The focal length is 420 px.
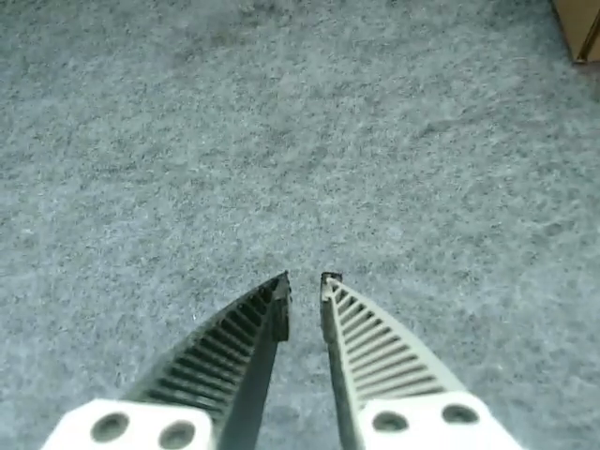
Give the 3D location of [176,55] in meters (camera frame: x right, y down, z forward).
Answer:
(-0.067, -0.093, 0.233)

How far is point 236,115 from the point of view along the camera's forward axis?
20.7cm

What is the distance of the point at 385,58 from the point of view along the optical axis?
0.654 ft

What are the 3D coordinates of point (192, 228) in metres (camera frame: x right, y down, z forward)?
(-0.048, 0.001, 0.188)

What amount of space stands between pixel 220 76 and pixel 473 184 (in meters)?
0.14

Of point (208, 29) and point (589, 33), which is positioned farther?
point (208, 29)

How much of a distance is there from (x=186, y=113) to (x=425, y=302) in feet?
0.48

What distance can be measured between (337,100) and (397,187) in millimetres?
54

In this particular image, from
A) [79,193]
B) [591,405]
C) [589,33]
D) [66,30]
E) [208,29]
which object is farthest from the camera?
[66,30]

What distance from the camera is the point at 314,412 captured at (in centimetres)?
14.7

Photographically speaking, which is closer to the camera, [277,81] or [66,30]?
[277,81]

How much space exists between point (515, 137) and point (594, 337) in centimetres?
7.9

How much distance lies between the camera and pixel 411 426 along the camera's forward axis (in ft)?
0.23

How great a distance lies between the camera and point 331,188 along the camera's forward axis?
0.588 ft

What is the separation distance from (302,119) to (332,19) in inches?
2.42

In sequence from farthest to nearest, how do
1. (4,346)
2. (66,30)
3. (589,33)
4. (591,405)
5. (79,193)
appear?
(66,30) → (79,193) → (4,346) → (589,33) → (591,405)

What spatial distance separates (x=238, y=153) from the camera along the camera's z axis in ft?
0.65

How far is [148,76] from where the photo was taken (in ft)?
0.76

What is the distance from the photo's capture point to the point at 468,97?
0.594 ft

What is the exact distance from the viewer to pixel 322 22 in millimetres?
218

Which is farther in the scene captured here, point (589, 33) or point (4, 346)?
point (4, 346)

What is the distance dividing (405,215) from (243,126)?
8.9cm

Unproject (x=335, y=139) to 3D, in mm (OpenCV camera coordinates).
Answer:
(16, -38, 188)
